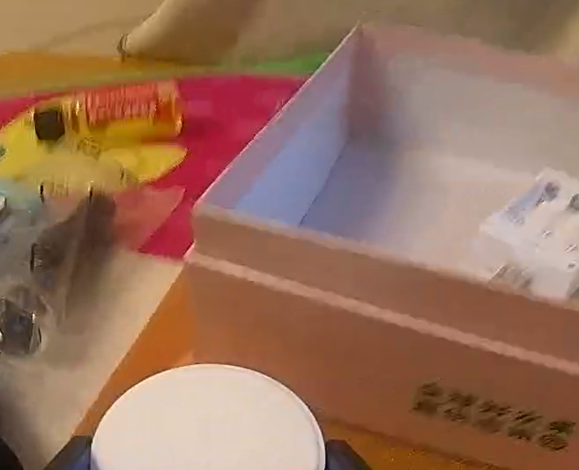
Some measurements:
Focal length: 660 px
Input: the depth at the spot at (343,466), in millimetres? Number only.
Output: 110
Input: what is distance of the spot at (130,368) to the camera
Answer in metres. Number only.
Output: 0.226
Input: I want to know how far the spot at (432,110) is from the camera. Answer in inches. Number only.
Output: 13.5
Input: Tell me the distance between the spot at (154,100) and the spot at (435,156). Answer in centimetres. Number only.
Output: 15.7
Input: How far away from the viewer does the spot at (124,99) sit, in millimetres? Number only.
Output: 351
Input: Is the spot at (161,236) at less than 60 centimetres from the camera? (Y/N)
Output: Y
